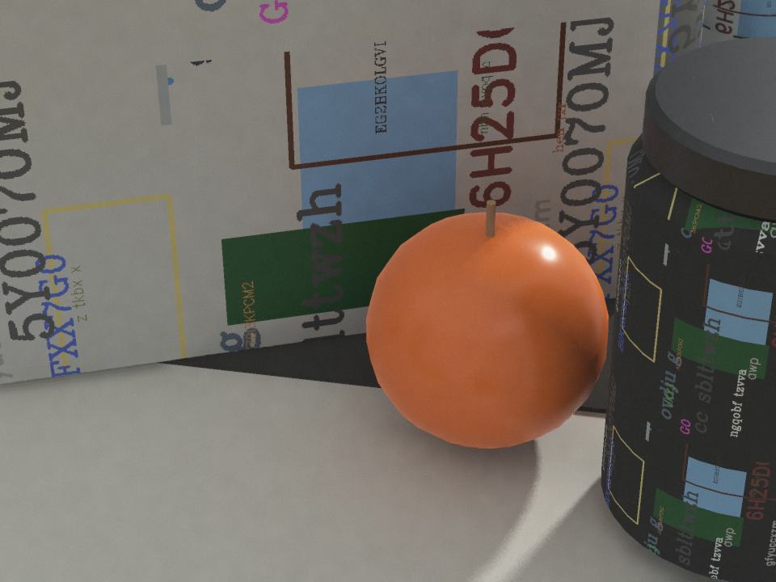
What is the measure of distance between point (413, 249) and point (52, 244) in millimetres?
105

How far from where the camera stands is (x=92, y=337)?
0.498m

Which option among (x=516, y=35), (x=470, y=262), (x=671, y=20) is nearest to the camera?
(x=470, y=262)

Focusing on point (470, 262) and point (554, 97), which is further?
point (554, 97)

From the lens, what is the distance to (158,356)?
1.663ft

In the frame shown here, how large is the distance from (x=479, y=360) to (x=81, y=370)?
13.5cm

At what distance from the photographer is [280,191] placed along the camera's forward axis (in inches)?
19.11

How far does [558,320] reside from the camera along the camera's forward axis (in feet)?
1.443

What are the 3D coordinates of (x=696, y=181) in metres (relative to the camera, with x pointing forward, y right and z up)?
(0.372, 0.069, 0.024)

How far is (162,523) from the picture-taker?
451 millimetres

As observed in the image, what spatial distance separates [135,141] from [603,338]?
140 mm

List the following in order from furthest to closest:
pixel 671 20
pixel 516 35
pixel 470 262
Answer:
pixel 671 20 > pixel 516 35 > pixel 470 262

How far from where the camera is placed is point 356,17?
461 millimetres

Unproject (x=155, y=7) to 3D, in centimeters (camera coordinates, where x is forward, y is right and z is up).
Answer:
(44.6, -6.2, 7.6)

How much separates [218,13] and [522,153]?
0.339ft

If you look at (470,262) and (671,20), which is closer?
(470,262)

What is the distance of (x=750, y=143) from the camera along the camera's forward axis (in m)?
0.367

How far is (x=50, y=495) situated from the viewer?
0.461 m

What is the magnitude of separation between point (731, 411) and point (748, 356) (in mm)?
17

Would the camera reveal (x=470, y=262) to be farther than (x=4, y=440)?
No

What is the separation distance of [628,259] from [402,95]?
10.5 centimetres

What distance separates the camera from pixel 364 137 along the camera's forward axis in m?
0.482

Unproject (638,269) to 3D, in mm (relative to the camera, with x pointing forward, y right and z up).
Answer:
(396, 59, 5)
